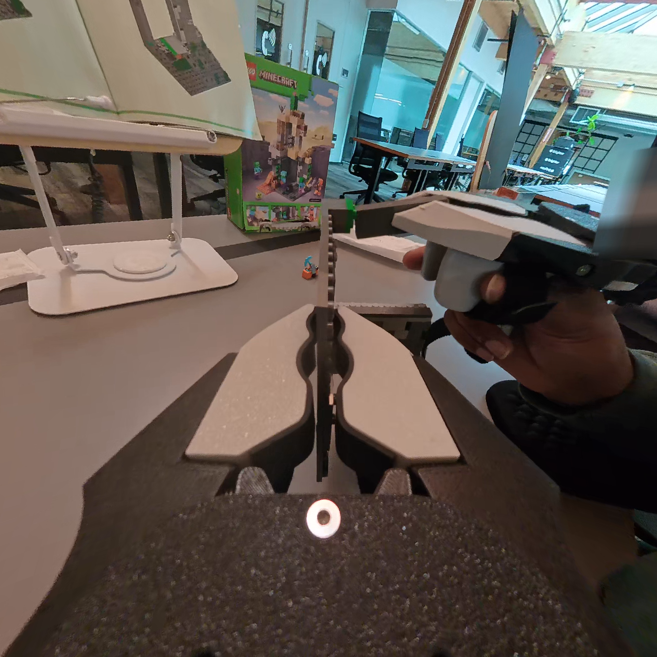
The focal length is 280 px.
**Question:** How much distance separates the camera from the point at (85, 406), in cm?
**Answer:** About 22.3 centimeters.

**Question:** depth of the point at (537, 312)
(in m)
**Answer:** About 0.151 meters.

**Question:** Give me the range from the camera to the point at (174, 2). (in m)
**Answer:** About 0.297 meters.

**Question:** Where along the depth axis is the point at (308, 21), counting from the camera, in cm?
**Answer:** About 422.3 centimeters.

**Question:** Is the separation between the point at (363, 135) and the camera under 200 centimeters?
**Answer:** Nope.

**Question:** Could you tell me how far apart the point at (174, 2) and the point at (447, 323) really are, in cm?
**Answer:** About 44.1 centimeters.

